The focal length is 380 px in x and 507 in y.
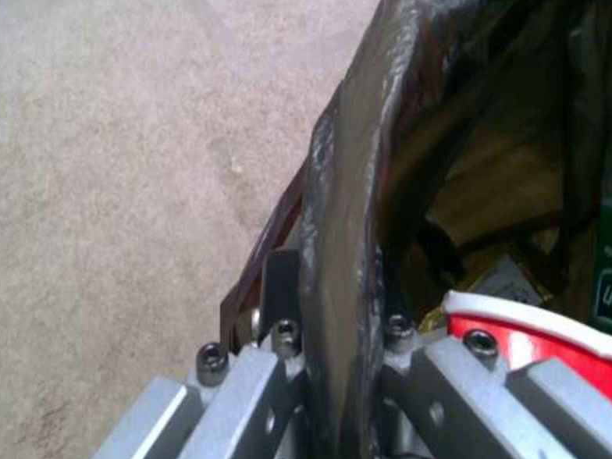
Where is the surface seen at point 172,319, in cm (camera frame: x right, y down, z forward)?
(-14.7, 7.4, 41.8)

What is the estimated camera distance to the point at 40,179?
1.669 ft

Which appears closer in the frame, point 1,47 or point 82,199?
point 82,199

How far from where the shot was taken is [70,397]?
363 millimetres

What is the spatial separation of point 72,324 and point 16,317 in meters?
0.062

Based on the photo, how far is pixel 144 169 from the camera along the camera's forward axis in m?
0.535

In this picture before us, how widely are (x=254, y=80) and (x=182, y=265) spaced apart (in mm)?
314

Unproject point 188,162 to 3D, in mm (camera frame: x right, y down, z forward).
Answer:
(-170, -73, 549)

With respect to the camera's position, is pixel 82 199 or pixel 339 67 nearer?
pixel 82 199

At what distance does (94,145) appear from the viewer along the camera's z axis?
0.552 m

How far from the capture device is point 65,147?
0.546m

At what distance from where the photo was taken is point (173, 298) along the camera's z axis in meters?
0.431

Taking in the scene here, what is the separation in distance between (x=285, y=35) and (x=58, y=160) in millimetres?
433

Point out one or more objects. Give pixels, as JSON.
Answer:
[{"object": "dark liner", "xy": [339, 201]}]

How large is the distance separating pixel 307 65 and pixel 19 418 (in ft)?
1.853

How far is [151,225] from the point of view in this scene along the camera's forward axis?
48.3cm

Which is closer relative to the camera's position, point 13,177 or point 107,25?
point 13,177

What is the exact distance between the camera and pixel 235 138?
22.92 inches
